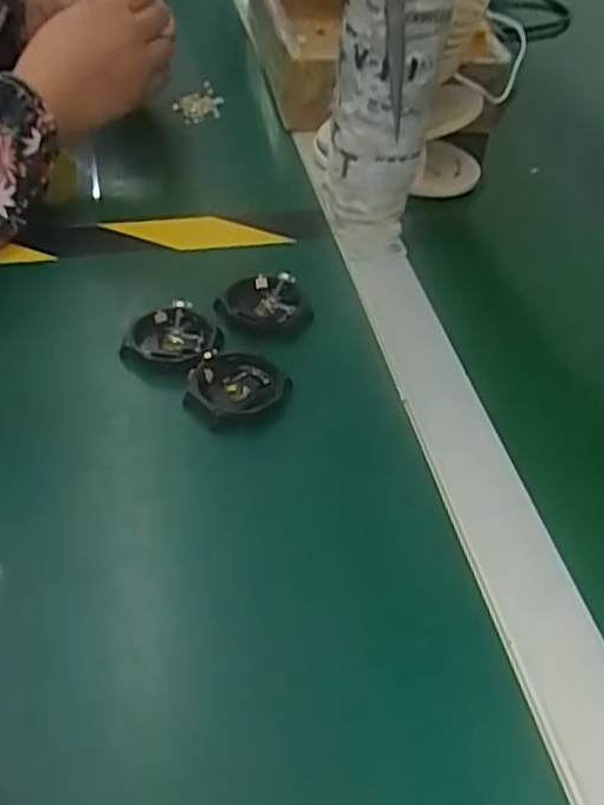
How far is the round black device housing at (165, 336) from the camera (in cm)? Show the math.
Edges: (122, 339), (223, 339)
Actual size ~ 5.7 cm
Apparent size = 223 - 122 = 101 px
Focal length ~ 770 px
Distance from the camera = focal length * actual size / apparent size = 770 * 5.7 / 101 = 43.5 cm
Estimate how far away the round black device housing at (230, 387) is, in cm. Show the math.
Edges: (186, 387), (290, 387)
Actual size ~ 5.6 cm
Apparent size = 290 - 186 = 104 px
Distance from the camera = focal length * actual size / apparent size = 770 * 5.6 / 104 = 41.5 cm
